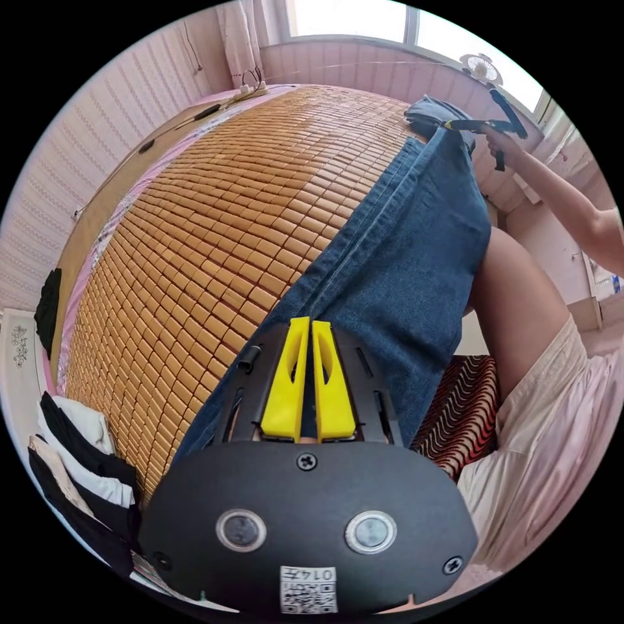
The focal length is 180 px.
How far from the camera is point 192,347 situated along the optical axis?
32.6cm

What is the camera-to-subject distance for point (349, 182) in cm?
38.4

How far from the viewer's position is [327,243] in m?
0.353

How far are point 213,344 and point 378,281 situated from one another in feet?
1.127

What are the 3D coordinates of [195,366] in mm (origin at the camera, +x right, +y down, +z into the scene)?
(-247, 98, 318)

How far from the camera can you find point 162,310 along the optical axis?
1.138ft

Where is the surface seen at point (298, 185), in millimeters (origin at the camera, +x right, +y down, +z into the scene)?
(-45, -339, 390)

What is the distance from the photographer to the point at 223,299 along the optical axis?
34.5 cm

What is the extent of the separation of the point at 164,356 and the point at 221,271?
0.237m

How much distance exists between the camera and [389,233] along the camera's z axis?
13.76 inches

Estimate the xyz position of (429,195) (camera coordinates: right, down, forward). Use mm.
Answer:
(307, -334, 367)

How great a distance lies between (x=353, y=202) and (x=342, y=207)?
0.033 metres

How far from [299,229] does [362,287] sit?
0.186 metres

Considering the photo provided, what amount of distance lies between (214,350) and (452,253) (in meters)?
0.561

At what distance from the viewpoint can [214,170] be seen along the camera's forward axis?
0.421 metres

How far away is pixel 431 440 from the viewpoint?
356mm

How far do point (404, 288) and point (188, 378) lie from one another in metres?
0.470

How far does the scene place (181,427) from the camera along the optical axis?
0.290 m
